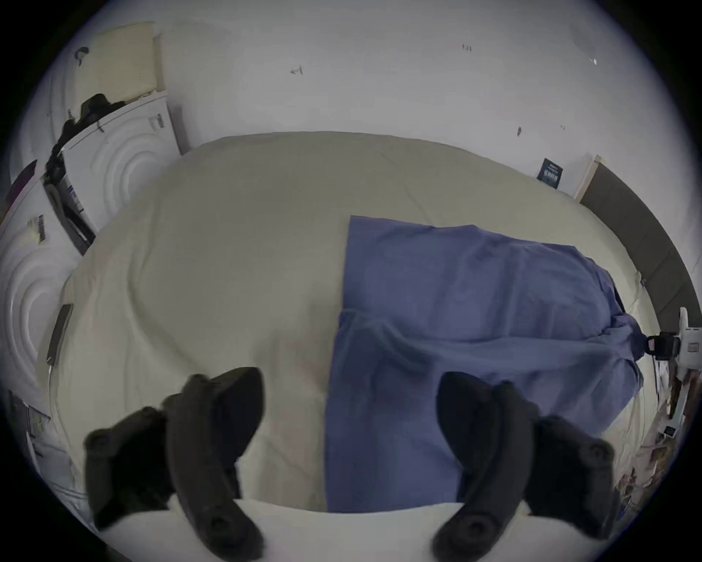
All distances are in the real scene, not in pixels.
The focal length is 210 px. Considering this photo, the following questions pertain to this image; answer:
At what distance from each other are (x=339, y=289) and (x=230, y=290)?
11.7 centimetres

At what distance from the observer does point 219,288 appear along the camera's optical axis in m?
0.196

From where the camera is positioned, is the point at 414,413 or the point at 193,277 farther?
the point at 193,277

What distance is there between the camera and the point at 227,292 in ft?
0.637

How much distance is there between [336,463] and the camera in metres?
0.112

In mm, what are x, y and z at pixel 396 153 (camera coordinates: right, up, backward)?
(126, 364, -508)

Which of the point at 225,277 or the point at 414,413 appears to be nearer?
the point at 414,413

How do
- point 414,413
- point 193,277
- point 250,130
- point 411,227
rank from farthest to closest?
point 250,130
point 411,227
point 193,277
point 414,413

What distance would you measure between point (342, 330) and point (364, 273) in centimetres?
6.8

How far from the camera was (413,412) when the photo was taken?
0.441 feet

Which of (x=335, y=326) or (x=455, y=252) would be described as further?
(x=455, y=252)

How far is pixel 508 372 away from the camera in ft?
0.495

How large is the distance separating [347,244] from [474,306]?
16.0cm

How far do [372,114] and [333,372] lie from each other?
0.907 metres

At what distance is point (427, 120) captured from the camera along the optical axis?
646mm

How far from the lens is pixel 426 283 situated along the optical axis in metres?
0.210

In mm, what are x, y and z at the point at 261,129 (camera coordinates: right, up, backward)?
(-404, 681, -708)

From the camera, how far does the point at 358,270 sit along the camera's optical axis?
8.61 inches

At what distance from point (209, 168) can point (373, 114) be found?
645 mm

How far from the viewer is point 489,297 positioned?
20.2 centimetres

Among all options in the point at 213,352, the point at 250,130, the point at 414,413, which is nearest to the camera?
the point at 414,413

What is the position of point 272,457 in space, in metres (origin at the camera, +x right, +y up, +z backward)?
(-0.059, -0.131, -0.111)

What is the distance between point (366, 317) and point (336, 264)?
0.233 feet
